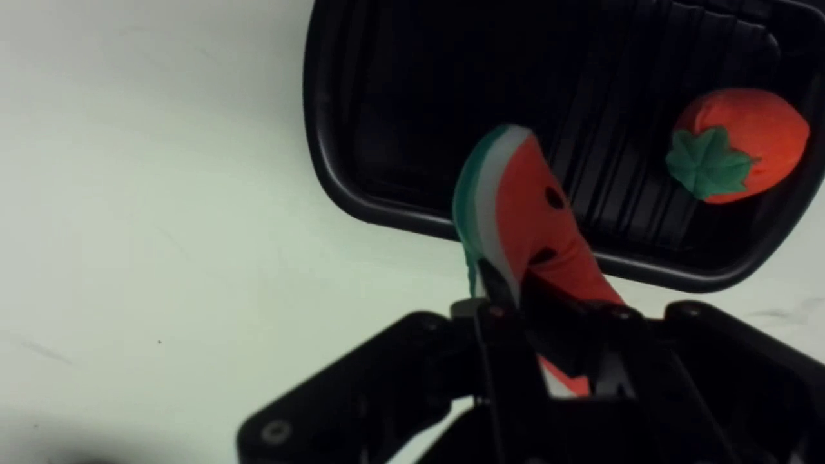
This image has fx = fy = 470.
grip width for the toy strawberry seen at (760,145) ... 5.2 cm
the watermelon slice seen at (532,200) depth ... 16.7 cm
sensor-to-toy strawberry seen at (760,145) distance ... 20.5 cm
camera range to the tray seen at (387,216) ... 23.5 cm
